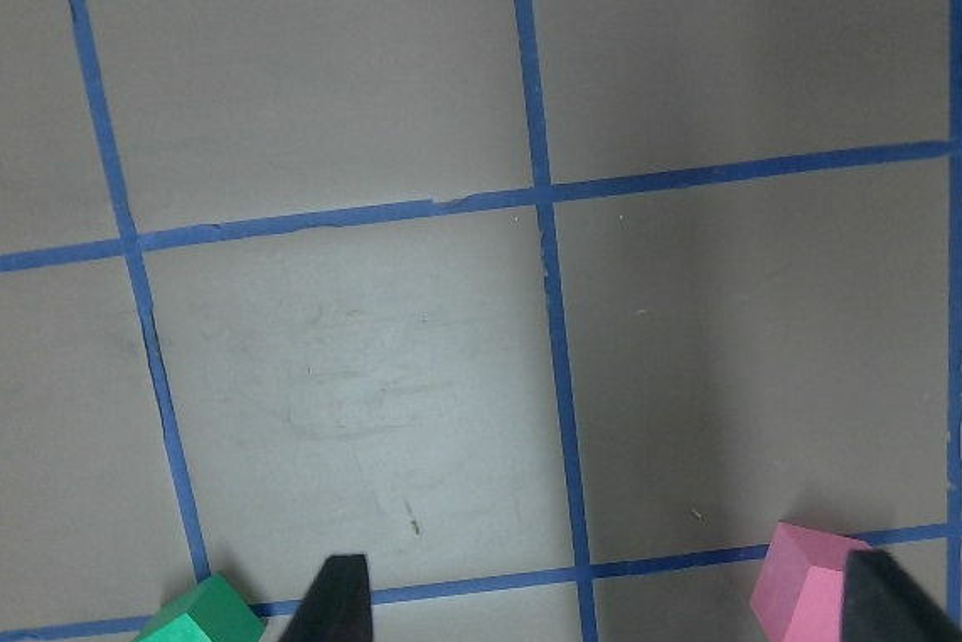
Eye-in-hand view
After swapping the positions of the green cube near <208, 622> and the pink cube near <796, 600> in an editor, which side of the pink cube near <796, 600> is the green cube near <208, 622> on, right or left? Return JSON. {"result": "right"}
If the green cube near <208, 622> were slid right in the camera's view with the gripper held still, would the two get closer? Return JSON. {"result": "yes"}
One statement says the pink cube near <796, 600> is right of the image centre; another says it is left. Which should be rejected, the second or the first? Return JSON. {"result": "the second"}
